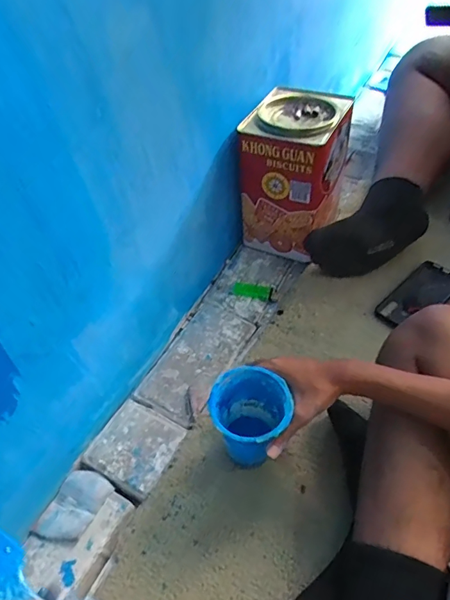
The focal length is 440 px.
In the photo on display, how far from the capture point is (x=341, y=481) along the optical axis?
56.2 cm

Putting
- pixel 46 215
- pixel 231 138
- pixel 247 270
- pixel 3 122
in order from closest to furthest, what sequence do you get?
pixel 3 122
pixel 46 215
pixel 231 138
pixel 247 270

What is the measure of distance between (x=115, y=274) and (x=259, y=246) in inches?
13.91

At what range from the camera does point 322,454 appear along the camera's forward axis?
1.914 feet

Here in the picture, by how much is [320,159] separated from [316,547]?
0.54 m

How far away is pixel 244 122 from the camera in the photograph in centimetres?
72.8

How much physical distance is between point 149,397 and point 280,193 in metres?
0.40

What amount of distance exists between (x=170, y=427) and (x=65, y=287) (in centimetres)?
26.6

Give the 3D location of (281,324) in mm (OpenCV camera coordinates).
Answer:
(97, 41, 748)

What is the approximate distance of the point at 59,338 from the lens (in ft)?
1.71

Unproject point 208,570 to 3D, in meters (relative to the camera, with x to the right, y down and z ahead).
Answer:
(-0.020, 0.313, 0.509)

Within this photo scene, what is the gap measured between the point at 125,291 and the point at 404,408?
382mm

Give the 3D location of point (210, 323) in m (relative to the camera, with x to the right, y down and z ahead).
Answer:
(-0.025, 0.041, 0.764)

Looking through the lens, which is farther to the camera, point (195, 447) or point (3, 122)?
point (195, 447)

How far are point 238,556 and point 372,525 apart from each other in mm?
160

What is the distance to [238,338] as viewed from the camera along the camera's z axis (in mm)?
741

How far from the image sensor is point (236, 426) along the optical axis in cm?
60.2

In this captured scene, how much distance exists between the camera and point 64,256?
0.49 meters

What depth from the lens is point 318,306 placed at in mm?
760

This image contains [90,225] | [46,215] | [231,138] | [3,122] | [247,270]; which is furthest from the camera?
[247,270]

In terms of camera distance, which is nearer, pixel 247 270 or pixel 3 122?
pixel 3 122

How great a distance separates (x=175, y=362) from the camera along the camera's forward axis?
71.4cm

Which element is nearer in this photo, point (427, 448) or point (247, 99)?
point (427, 448)
